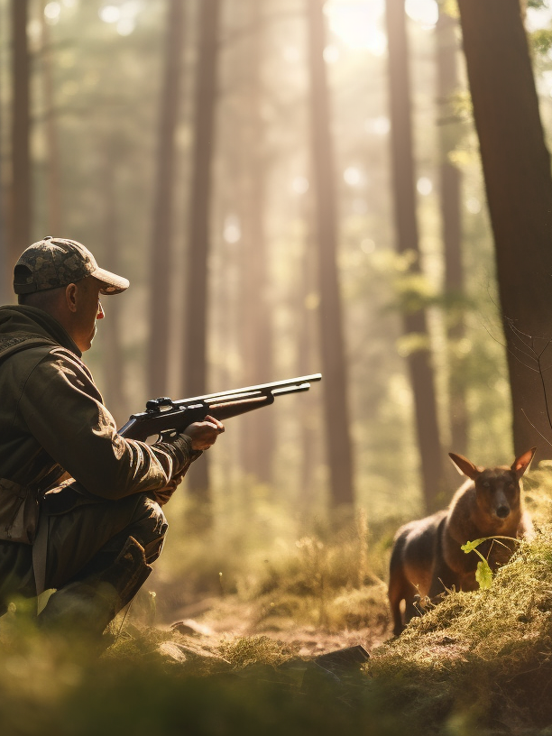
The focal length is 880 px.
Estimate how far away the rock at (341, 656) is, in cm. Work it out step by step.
Endpoints: (318, 666), (368, 653)
Actual size ≈ 31.8 cm
Apparent size = √((368 - 318)² + (666 - 653)²) = 52 px
Distance from the camera = focal length · actual size / apparent size = 880 · 31.8 / 52 = 538.2 cm
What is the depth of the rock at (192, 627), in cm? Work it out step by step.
Endpoints: (172, 623), (214, 634)
Actual size ≈ 35.3 cm
Apparent size = √((214 - 172)² + (634 - 623)²) = 43 px
Distance from the camera = focal length · actual size / apparent size = 880 · 35.3 / 43 = 722.4 cm
